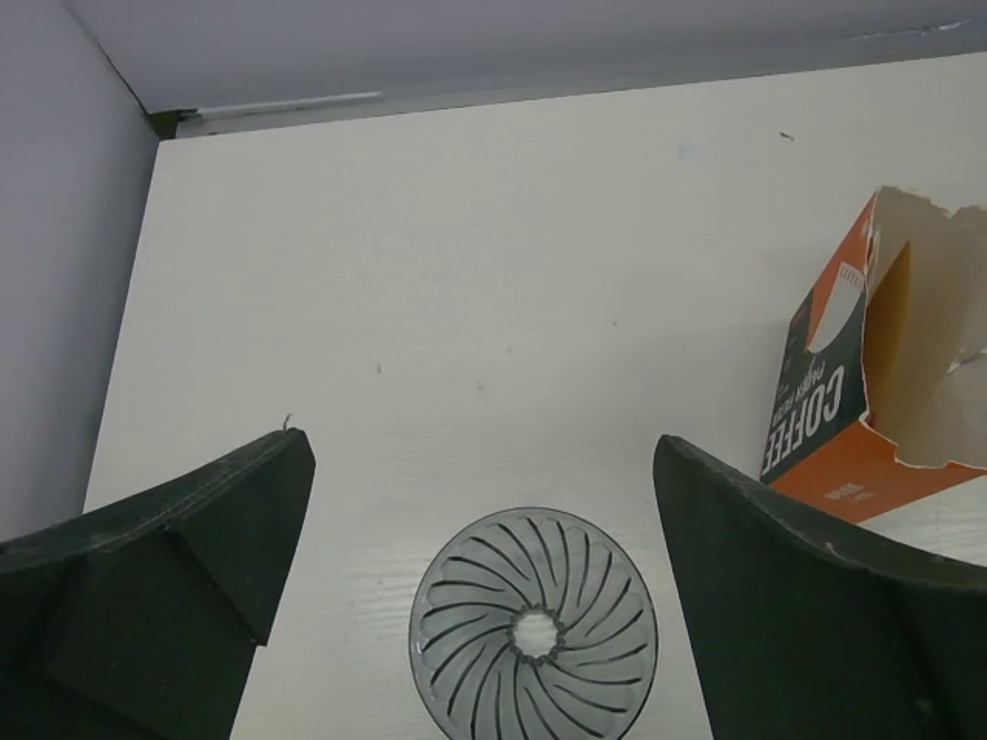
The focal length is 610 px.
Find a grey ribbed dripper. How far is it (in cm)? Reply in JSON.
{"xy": [535, 628], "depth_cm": 33.1}
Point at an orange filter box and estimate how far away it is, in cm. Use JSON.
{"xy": [844, 404], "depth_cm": 26.2}
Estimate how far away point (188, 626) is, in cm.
9.2
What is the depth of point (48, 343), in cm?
41.8
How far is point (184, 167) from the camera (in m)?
0.512
